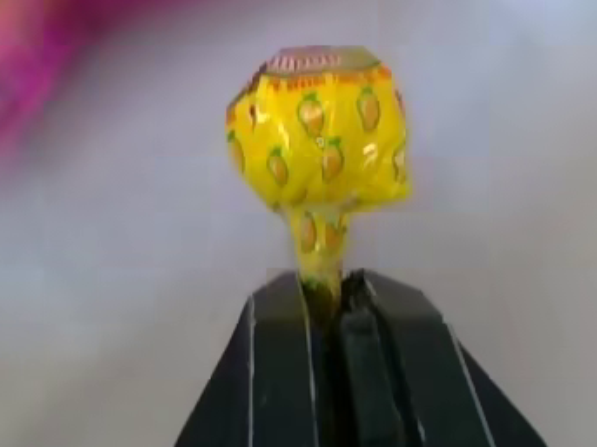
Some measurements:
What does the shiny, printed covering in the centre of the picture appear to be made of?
Thin plastic film
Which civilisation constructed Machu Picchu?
The Inca civilisation
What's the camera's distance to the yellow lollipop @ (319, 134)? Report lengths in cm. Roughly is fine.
9
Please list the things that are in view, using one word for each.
Lollipop, gripper, surface
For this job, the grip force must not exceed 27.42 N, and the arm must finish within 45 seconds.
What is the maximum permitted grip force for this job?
The maximum permitted grip force is 27.42 N.
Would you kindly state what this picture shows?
A black gripper holds a wrapped yellow lollipop above a blurry, pale surface, with something bright pink in the upper left corner.
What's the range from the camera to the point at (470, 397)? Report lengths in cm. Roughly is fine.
7
